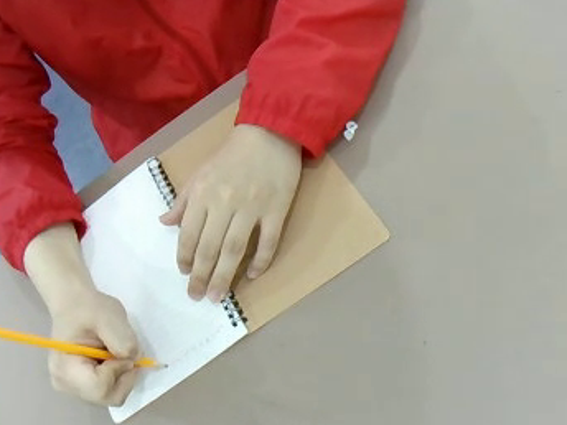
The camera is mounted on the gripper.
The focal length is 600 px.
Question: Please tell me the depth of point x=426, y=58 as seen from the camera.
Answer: Approximately 20.6 in

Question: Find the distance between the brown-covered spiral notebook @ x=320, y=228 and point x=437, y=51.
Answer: Approximately 7.8 in

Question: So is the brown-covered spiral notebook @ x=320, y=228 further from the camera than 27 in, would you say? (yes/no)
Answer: No

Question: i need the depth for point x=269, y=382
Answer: Approximately 17.6 in

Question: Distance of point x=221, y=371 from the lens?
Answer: Approximately 18.2 in

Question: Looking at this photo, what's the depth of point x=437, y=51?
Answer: Approximately 20.6 in

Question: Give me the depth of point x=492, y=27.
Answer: Approximately 20.3 in

